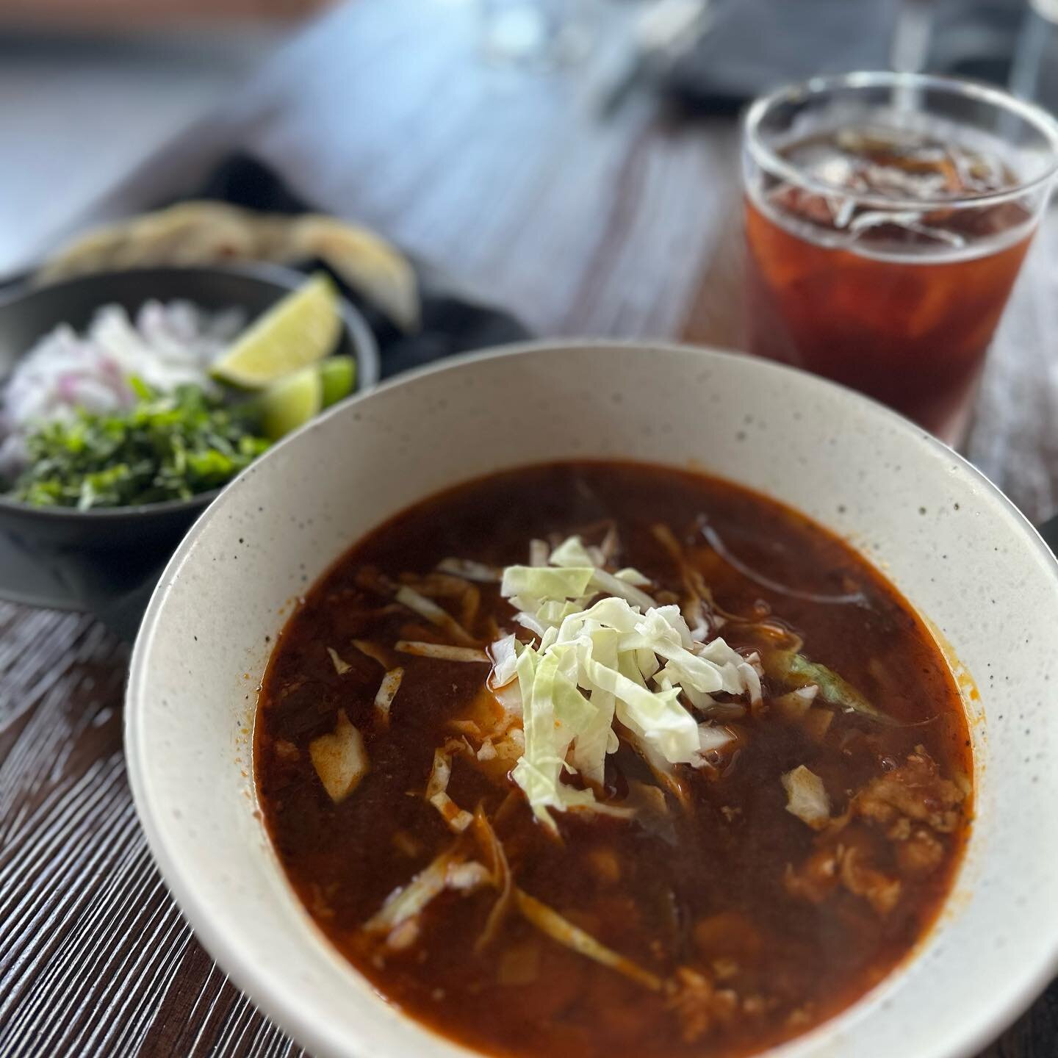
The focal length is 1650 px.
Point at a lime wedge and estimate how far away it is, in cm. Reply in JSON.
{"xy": [283, 338], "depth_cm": 52.9}
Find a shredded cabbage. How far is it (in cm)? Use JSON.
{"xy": [605, 676], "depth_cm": 38.1}
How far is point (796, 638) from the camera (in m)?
0.413
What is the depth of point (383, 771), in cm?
38.6
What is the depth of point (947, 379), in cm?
48.3
